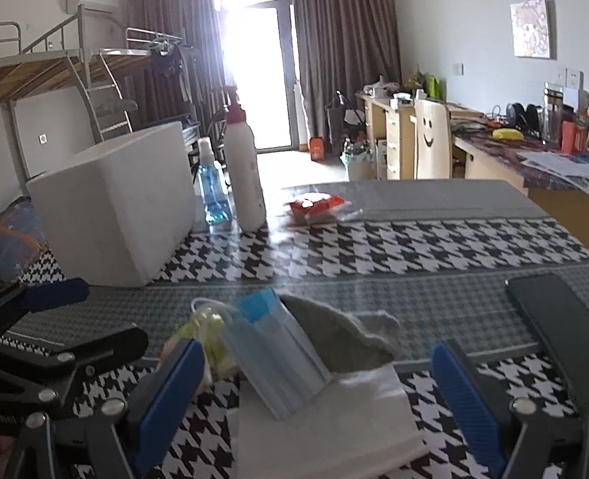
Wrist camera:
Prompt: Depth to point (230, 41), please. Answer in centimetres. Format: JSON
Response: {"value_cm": 328.0}

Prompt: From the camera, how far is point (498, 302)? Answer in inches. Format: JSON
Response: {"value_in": 9.6}

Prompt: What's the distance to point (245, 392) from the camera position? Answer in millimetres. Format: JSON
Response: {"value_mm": 203}

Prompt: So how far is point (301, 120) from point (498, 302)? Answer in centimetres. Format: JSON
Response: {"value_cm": 383.9}

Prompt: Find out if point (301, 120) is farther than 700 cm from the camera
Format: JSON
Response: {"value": false}

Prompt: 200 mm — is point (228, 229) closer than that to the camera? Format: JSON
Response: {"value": false}

